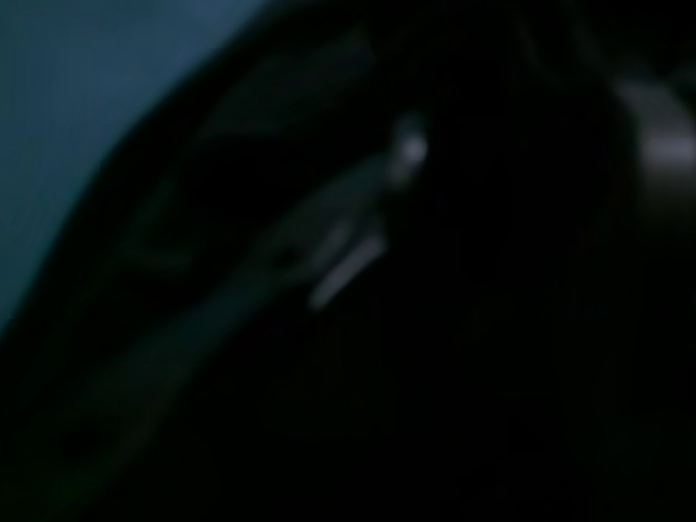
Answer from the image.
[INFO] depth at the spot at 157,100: 19.6 cm
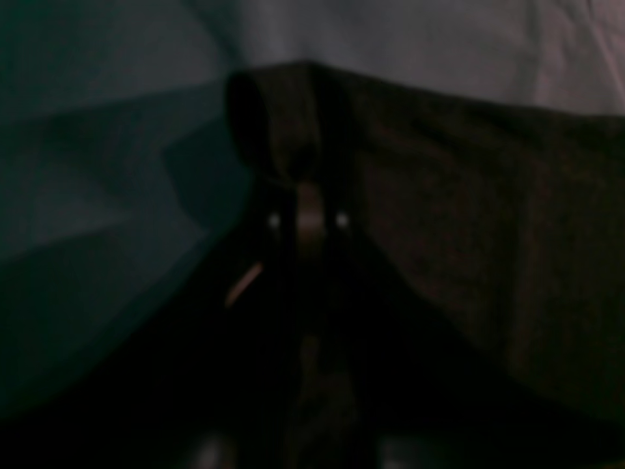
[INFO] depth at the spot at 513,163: 16.9 cm
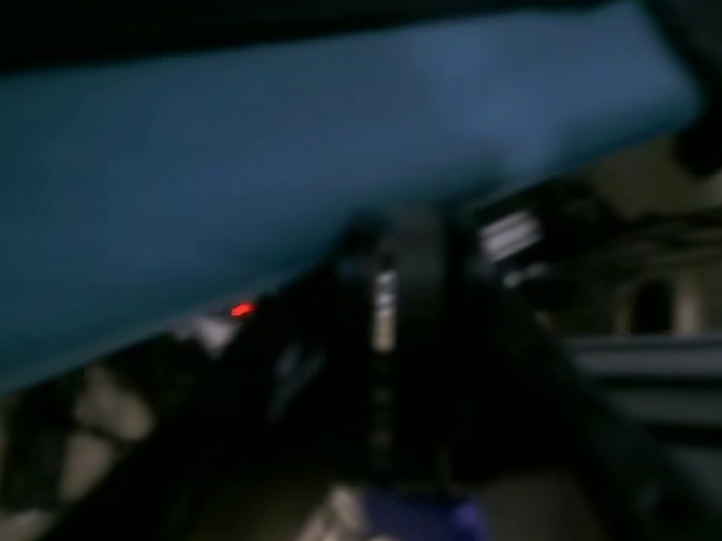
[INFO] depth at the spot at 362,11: 23.7 cm
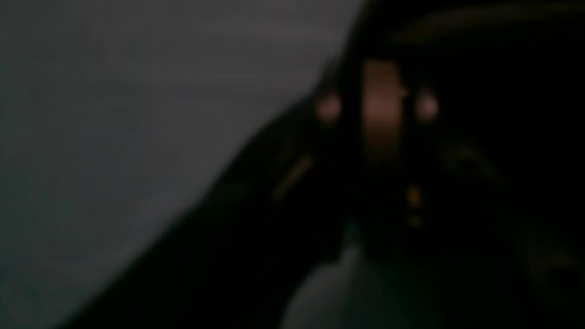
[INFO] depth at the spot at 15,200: 17.8 cm
